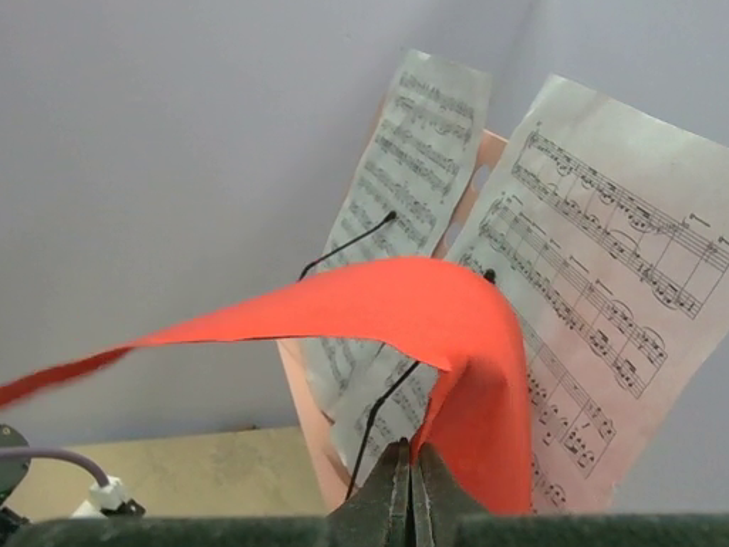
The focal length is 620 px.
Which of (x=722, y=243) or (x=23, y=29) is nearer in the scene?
(x=722, y=243)

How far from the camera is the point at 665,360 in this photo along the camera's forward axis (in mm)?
239

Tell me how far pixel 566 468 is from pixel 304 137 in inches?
29.24

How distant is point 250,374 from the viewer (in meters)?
1.121

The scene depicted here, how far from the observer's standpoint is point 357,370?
0.474 m

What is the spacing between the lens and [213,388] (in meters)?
1.096

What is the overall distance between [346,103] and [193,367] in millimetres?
500

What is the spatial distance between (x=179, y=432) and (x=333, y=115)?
611 mm

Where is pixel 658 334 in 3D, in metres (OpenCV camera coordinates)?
(0.122, 0.025, 0.245)

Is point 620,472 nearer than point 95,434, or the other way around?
point 620,472

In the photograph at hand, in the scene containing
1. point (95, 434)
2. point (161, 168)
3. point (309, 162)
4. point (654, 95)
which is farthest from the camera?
point (95, 434)

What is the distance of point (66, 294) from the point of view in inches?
35.02

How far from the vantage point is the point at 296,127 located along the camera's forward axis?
92.0 centimetres

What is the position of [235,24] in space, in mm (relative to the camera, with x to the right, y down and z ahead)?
(-162, -314, 811)

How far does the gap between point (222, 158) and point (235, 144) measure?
0.088 ft

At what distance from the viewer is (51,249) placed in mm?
850

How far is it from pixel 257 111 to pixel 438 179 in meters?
0.491

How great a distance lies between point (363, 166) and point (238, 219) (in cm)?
39.6

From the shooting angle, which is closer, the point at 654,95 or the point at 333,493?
the point at 333,493

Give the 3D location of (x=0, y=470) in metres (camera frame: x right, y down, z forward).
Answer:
(-0.249, 0.136, 0.437)

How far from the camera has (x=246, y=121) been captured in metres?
0.882

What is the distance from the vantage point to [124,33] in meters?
0.762

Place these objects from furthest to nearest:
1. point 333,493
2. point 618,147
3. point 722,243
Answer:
point 333,493
point 618,147
point 722,243
